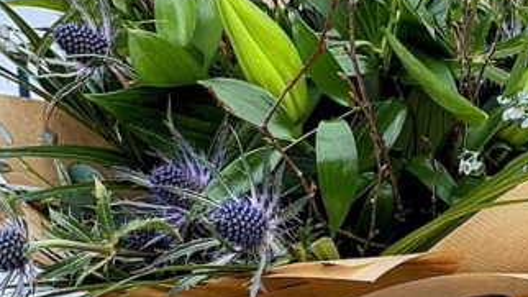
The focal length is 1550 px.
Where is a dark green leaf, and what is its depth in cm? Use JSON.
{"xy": [336, 169], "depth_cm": 88.2}
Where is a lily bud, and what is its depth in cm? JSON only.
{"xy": [263, 50], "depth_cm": 89.2}
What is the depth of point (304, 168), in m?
0.943
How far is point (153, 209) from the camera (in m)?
0.904
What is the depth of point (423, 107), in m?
0.949
